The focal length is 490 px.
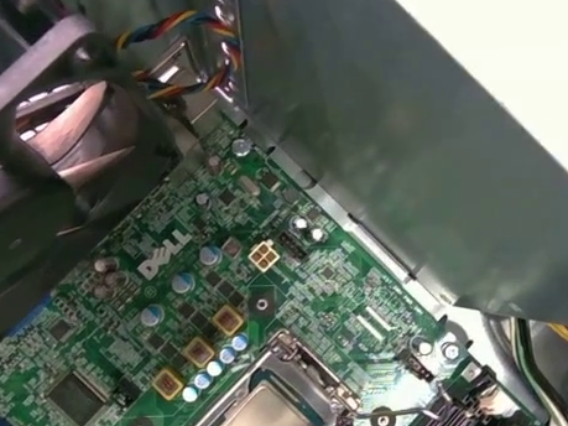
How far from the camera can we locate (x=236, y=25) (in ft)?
0.487

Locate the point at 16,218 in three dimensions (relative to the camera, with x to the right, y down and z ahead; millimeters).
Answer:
(-60, 1, 113)

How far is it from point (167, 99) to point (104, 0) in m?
0.057

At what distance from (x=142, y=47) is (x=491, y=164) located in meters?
0.124

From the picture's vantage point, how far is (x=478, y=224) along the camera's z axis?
128mm

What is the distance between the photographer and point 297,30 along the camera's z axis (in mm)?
124

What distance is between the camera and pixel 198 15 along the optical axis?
5.71 inches

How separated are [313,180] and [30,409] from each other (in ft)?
0.523

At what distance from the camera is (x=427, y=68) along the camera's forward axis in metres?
0.093

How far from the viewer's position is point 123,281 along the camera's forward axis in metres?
0.215

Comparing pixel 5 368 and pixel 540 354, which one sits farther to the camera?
pixel 540 354

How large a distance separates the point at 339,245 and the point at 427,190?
89 millimetres

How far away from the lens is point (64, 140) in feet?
0.408

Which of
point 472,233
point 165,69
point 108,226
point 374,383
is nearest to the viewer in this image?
point 472,233

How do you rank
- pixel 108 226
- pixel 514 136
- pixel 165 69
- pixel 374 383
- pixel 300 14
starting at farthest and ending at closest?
pixel 374 383
pixel 165 69
pixel 108 226
pixel 300 14
pixel 514 136

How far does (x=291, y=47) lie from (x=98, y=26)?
0.181ft

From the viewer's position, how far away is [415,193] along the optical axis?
148 mm

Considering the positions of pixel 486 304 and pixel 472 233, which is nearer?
pixel 472 233

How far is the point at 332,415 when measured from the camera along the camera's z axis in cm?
20.8

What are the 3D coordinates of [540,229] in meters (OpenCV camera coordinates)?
(0.056, 0.004, 0.105)

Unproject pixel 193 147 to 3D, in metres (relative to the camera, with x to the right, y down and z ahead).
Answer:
(-0.037, -0.027, 0.206)

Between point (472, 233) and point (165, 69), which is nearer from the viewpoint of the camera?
point (472, 233)

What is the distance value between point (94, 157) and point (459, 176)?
10.4cm
